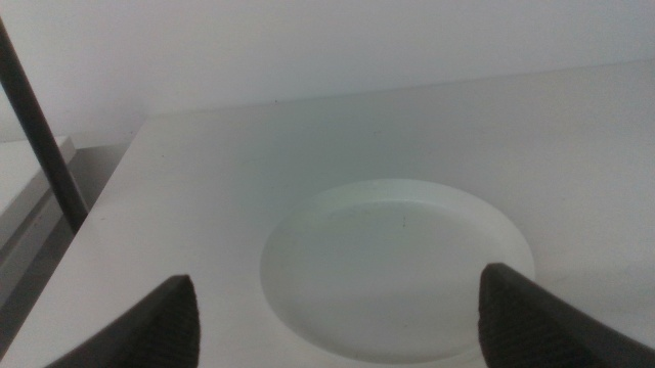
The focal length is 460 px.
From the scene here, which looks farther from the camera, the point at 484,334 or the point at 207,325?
the point at 207,325

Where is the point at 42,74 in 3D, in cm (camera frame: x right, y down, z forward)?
(-36.0, -14.0, 58.9)

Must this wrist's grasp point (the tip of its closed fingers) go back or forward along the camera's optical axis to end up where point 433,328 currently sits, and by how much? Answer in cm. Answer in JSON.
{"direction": "forward", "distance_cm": 17.1}

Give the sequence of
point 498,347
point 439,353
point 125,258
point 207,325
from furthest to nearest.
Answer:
point 125,258 → point 207,325 → point 439,353 → point 498,347

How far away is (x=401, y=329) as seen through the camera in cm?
29.2

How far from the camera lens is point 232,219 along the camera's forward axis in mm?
416

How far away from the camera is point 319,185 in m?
0.450

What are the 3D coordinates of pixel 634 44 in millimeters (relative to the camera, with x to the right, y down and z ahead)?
(392, -179, 593)

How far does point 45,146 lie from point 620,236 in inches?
18.10

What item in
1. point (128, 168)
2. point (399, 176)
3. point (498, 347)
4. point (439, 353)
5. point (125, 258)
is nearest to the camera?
point (498, 347)

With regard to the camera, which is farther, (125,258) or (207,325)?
(125,258)

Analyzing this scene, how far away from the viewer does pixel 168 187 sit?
0.476 metres

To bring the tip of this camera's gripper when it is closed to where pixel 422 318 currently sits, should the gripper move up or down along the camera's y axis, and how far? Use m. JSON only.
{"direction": "down", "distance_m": 0.055}

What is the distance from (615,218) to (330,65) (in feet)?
1.197

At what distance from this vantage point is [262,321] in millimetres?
309

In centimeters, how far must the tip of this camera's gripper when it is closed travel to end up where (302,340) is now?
17.4

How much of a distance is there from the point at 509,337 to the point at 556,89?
582 mm

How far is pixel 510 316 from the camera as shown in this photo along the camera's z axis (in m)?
0.101

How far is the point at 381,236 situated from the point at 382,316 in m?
0.082

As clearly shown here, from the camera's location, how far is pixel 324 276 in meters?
0.338

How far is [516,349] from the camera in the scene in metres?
0.099

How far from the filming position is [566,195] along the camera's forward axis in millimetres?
402

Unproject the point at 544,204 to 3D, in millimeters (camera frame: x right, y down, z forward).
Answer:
(183, 17, 392)

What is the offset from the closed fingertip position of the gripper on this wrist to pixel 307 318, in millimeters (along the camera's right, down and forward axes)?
(-17, 57, 186)

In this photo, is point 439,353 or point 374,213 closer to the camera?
point 439,353

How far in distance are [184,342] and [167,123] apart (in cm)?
57.0

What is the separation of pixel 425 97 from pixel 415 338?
1.321ft
